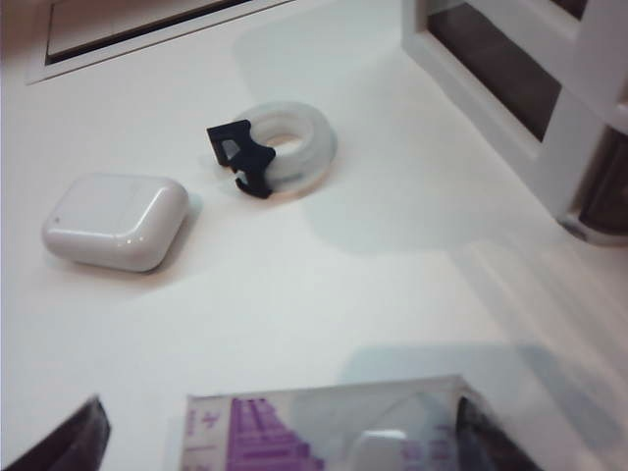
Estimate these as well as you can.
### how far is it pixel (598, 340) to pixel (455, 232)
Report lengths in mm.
60 millimeters.

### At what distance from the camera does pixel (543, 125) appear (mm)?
172 millimeters.

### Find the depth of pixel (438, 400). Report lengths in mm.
111 millimeters.

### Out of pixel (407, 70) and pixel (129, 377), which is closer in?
Pixel (129, 377).

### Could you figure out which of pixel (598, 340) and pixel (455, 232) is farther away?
Pixel (455, 232).

